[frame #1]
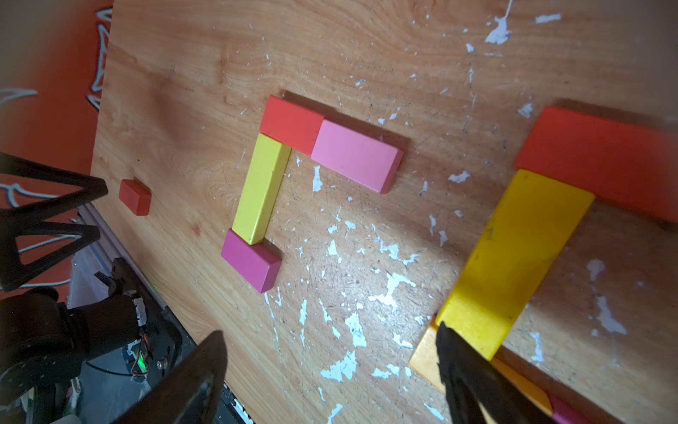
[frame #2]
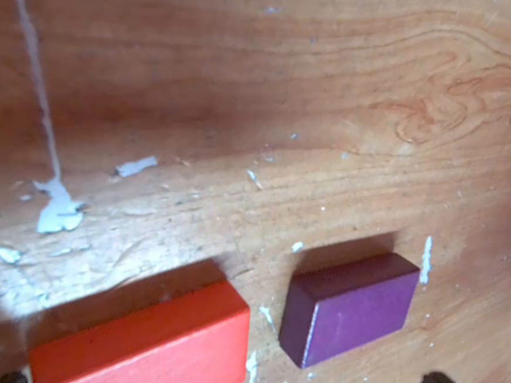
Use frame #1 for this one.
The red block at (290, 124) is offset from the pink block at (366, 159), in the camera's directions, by 5.5 cm left, 3.2 cm up and 3.1 cm forward.
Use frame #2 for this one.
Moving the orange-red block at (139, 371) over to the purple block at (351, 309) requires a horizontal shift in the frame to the right.
